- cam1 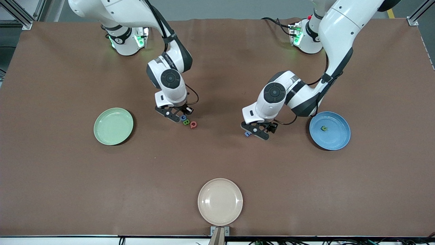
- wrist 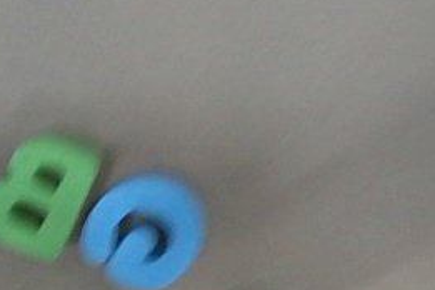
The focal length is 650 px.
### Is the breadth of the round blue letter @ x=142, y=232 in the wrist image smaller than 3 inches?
Yep.

